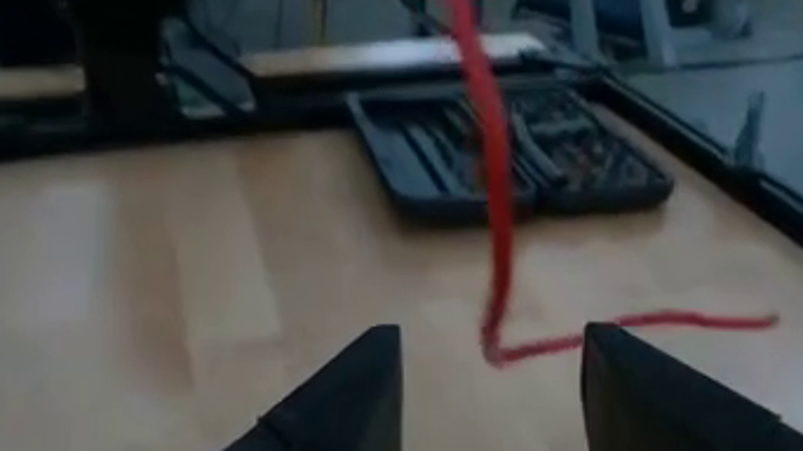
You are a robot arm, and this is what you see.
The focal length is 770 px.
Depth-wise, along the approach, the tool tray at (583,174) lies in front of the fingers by 35.3 cm.
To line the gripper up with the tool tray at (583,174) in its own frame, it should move 8.9 cm to the right and 7.8 cm down.
